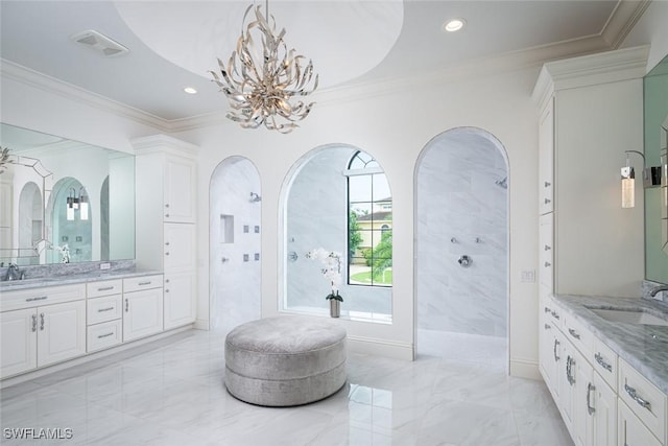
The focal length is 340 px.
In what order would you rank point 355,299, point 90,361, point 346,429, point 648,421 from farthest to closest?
point 355,299 → point 90,361 → point 346,429 → point 648,421

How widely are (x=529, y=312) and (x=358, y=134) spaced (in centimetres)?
249

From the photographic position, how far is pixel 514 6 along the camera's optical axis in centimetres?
250

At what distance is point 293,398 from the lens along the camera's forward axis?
261cm

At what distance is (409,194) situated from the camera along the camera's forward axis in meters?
3.63

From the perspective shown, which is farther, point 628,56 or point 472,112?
point 472,112

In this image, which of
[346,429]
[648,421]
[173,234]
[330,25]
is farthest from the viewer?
[173,234]

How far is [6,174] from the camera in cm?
336

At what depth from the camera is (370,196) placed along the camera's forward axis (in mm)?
6074

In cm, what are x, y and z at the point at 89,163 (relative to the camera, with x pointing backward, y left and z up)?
(-408, 292, 71)

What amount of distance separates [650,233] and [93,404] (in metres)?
4.22

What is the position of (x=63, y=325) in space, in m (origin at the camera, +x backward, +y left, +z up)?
(-3.23, 2.55, -0.96)

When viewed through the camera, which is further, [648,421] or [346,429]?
[346,429]

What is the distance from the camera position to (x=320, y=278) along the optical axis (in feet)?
20.6

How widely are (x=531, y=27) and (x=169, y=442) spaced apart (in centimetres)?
400

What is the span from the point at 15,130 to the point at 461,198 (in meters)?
5.19

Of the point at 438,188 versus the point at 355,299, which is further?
the point at 355,299

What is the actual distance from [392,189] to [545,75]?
1.65 meters

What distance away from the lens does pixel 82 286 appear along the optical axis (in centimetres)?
341

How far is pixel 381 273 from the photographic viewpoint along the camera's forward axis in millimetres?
6008

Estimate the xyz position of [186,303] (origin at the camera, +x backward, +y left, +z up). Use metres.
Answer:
(-4.63, 2.00, -1.09)

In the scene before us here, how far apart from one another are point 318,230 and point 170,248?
260cm

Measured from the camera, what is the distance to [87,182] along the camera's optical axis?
407cm
